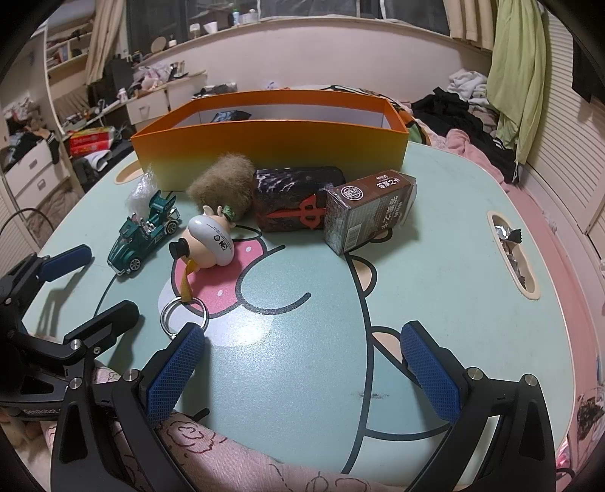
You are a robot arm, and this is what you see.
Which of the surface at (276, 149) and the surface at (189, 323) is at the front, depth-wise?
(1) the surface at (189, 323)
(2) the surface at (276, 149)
1
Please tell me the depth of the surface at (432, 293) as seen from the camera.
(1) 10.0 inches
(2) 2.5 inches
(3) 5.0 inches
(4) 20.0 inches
3
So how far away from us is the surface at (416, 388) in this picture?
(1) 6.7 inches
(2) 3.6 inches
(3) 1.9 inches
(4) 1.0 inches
2
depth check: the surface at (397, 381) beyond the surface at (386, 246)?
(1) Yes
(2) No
2
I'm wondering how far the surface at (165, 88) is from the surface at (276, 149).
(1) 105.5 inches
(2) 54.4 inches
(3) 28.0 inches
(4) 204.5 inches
2
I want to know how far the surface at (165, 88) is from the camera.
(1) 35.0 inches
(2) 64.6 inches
1
